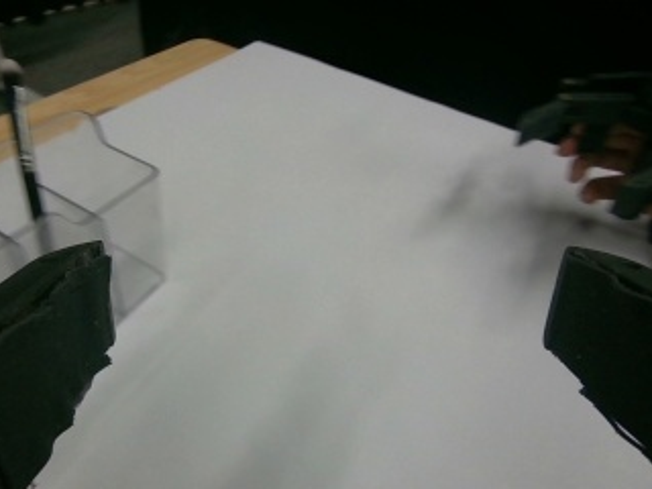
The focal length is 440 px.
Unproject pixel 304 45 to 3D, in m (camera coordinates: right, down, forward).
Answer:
(-0.061, -0.544, 1.208)

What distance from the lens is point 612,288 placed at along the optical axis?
0.249 ft

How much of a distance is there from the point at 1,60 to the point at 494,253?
174.3 cm

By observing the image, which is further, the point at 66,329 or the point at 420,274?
the point at 420,274

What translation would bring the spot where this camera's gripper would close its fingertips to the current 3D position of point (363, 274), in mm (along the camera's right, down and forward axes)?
(27, 14, 214)

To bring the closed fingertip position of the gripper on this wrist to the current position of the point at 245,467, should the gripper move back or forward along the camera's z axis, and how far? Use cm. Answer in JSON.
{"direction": "forward", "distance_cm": 10.2}

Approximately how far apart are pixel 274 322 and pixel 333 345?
0.040m

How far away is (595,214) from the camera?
44.2 cm

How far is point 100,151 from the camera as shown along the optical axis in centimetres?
24.0

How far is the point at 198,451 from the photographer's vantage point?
21.6cm

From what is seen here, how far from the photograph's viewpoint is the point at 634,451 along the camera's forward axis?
0.269 metres

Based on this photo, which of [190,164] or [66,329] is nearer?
[66,329]

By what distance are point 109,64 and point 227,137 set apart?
1689 millimetres

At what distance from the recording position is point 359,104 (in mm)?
518

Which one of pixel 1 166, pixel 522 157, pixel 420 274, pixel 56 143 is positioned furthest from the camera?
pixel 522 157

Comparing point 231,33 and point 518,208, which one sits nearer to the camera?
point 518,208

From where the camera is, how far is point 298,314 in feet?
0.951

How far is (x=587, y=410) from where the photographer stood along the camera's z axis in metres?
0.282

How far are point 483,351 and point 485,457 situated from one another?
0.071 meters

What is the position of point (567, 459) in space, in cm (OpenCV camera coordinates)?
(13.3, 11.9, 25.6)

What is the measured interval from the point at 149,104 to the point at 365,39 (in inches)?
29.73

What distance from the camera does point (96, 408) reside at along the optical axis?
0.220 m

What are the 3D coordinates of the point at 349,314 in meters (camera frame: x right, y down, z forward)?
(0.015, 0.047, 0.298)

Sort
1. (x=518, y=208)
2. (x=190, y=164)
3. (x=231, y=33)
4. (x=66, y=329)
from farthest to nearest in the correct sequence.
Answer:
(x=231, y=33) > (x=518, y=208) > (x=190, y=164) > (x=66, y=329)

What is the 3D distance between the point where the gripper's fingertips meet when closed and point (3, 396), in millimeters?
74

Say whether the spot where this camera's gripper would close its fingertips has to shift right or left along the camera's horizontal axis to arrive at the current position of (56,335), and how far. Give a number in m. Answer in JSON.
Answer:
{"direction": "left", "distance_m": 0.041}

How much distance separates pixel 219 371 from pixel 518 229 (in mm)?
289
